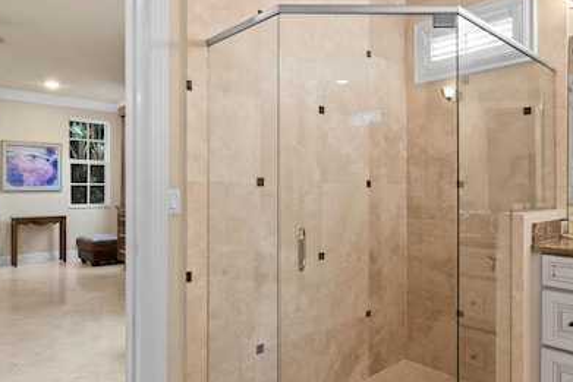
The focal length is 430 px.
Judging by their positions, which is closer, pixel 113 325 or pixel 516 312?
pixel 516 312

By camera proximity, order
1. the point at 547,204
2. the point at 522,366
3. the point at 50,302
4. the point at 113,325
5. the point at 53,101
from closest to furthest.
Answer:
the point at 522,366 → the point at 547,204 → the point at 113,325 → the point at 50,302 → the point at 53,101

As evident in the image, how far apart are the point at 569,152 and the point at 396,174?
3.51 ft

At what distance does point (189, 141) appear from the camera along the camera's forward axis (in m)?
2.09

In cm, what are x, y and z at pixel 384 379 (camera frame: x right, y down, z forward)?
(59, 113, 247)

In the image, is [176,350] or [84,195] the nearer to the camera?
[176,350]

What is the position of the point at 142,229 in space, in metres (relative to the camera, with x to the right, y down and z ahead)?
(-0.64, 0.18, 2.00)

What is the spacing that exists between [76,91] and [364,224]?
6310 mm

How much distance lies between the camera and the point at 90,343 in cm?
348

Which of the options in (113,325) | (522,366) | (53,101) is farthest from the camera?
(53,101)

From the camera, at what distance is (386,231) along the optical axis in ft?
7.87

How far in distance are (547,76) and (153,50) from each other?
2211 millimetres

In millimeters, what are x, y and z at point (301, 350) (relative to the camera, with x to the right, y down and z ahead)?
(83, 823, 2166)

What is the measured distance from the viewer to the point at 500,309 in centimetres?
212

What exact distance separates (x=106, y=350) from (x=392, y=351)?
2151 mm

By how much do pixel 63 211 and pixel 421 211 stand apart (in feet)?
22.7

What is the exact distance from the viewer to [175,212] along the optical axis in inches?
81.2

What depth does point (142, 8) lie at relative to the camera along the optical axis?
203 cm

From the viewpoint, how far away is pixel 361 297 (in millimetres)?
2393

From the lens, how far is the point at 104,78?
6307 millimetres

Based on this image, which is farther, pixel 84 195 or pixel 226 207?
pixel 84 195

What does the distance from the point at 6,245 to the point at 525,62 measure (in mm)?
7542

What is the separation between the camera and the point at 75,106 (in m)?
7.70
